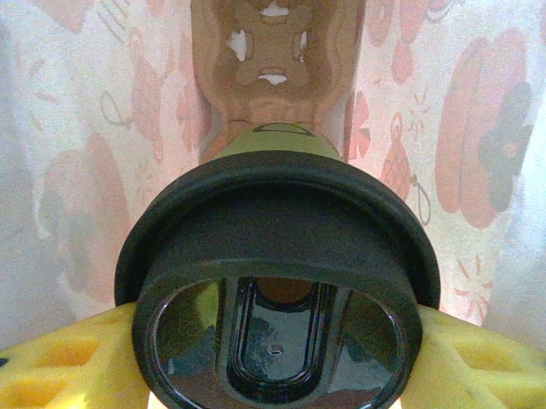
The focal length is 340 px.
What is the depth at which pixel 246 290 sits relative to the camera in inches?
3.00

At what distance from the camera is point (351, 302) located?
2.86 inches

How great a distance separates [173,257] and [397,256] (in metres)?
0.050

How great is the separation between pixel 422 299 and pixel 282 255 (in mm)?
49

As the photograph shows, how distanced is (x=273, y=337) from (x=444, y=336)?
3.9 centimetres

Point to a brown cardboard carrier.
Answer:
(273, 51)

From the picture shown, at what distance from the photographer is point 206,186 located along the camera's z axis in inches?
2.88

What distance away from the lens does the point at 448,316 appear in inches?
3.28

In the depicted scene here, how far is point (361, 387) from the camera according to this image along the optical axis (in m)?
0.082

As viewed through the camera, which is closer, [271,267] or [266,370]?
[271,267]

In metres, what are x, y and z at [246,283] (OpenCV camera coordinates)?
(-0.006, 0.018, 0.075)

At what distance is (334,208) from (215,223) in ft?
0.088

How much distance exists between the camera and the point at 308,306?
7.9cm

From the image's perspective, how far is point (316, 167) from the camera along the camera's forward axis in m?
0.074

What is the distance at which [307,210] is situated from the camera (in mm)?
73

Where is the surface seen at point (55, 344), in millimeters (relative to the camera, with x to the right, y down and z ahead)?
(-47, 30, 72)

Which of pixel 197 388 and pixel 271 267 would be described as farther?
pixel 197 388
